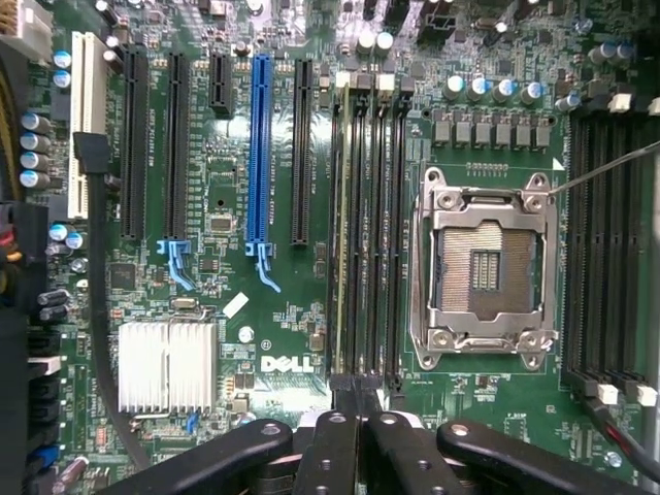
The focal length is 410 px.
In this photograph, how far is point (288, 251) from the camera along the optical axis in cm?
20.5

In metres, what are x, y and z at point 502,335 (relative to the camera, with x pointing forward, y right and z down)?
(0.206, 0.088, 0.042)

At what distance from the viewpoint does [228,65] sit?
0.20 metres

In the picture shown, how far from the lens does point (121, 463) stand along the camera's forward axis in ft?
0.66

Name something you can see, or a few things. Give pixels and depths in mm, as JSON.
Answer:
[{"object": "ram", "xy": [340, 236], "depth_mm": 203}, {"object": "motherboard", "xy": [237, 310], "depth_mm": 203}, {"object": "open processor socket", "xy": [485, 268], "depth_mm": 208}]

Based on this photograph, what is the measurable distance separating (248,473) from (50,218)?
17.0 centimetres

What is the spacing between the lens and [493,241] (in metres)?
0.21

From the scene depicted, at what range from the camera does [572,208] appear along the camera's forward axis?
0.21m

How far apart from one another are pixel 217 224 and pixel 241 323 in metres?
0.05

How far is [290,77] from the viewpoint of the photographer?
0.20m

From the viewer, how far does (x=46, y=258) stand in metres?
0.20

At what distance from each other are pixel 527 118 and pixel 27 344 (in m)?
0.26

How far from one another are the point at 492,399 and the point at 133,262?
0.20m

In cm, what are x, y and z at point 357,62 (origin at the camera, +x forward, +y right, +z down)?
(20.5, 1.4, -9.7)

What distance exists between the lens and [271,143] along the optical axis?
0.668 ft
